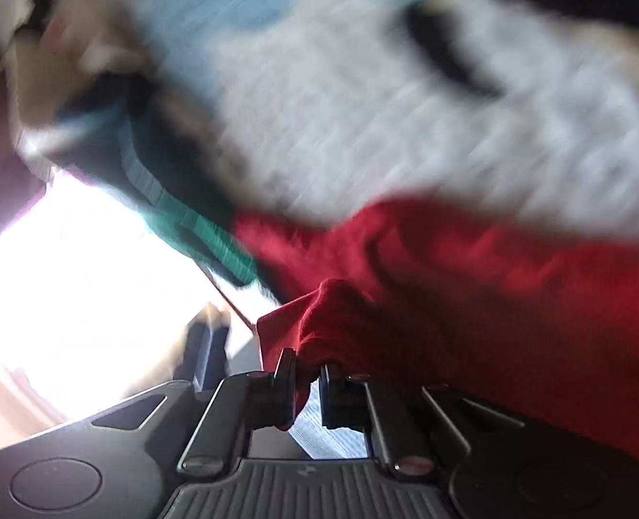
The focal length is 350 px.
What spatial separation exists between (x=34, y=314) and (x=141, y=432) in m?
2.783

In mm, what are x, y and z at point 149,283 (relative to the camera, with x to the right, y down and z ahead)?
(-1216, 163, 2358)

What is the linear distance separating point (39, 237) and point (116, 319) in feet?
2.819

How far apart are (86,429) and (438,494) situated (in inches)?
2.70

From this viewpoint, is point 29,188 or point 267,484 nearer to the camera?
point 267,484

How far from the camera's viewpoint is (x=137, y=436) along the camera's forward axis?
0.190ft

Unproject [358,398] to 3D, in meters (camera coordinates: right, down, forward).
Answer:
(0.011, 0.039, 0.094)

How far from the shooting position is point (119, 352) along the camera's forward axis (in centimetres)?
224.8

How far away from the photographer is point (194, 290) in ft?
8.174

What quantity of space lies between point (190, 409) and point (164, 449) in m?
0.017

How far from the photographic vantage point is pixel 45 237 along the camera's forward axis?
6.618 ft

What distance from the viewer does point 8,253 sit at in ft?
6.108

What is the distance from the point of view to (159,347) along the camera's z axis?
2.374m

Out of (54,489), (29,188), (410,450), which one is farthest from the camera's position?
(29,188)

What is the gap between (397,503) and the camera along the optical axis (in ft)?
0.150

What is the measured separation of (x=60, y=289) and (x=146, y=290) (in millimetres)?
672

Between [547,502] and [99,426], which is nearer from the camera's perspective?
[547,502]

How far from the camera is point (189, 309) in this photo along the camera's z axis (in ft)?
8.115

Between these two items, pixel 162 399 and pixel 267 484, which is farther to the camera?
pixel 162 399

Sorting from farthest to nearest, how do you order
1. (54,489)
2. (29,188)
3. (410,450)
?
(29,188) → (410,450) → (54,489)

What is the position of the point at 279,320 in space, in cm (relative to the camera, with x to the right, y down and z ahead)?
(-1.8, 2.8, 16.1)

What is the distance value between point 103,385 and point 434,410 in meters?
2.787

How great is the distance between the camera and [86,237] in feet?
7.106
